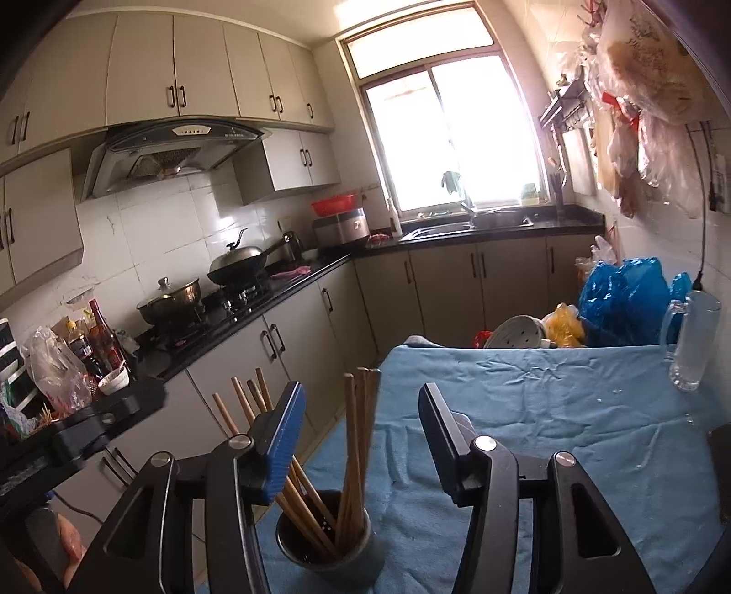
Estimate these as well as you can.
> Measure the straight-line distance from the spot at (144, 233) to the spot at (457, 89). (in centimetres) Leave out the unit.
212.3
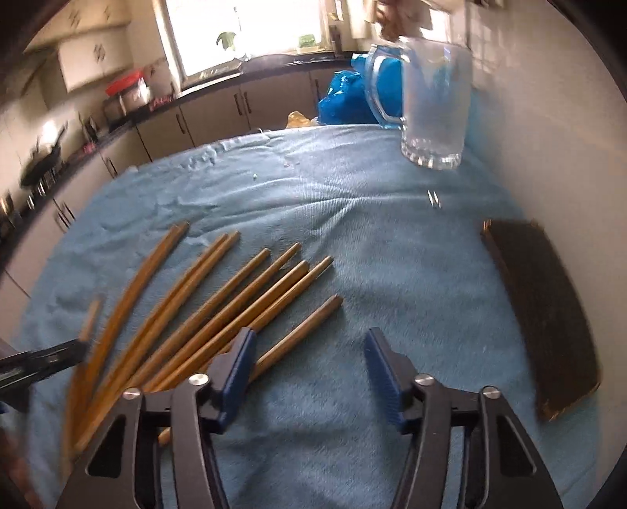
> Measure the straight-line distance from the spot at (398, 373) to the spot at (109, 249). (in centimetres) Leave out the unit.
30.8
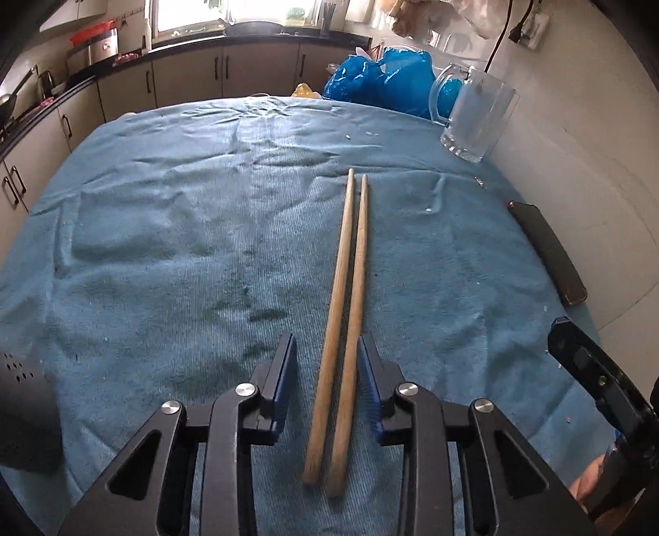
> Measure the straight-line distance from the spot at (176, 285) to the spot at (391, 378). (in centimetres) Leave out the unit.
12.8
